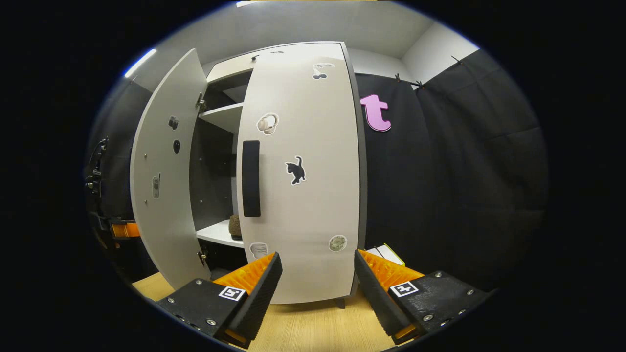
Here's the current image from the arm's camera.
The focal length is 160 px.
Find the depth of pixel (379, 121). Measure in cm. Tell me briefly.
About 86.3cm from the camera.
how far is pixel (376, 232) from pixel (444, 180) in real life
Measure in cm. Tell me briefly.
Around 55.6cm.
34cm: is pixel (444, 180) farther than that from the camera?
yep
How far away from the viewer does pixel (434, 172) sit? Measure in cm. Answer in a sentence.
The camera is 78.1cm from pixel (434, 172).
Given pixel (215, 79) and pixel (376, 232), return the one closer to the camera. Tell me briefly.
Closer: pixel (215, 79)
